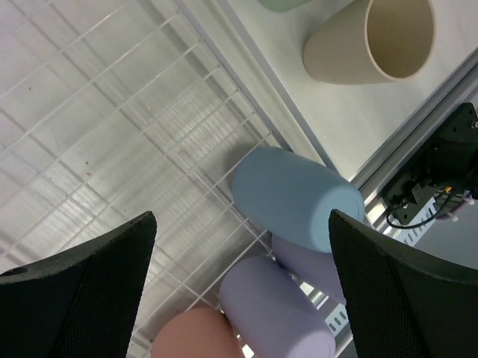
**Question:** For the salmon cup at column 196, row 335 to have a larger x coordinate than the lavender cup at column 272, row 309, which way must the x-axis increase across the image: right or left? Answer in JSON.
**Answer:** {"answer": "left"}

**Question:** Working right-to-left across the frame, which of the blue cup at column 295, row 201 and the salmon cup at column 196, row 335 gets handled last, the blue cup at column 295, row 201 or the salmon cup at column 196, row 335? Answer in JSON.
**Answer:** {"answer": "the salmon cup"}

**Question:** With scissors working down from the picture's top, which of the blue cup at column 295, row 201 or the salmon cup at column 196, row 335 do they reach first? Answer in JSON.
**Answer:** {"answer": "the blue cup"}

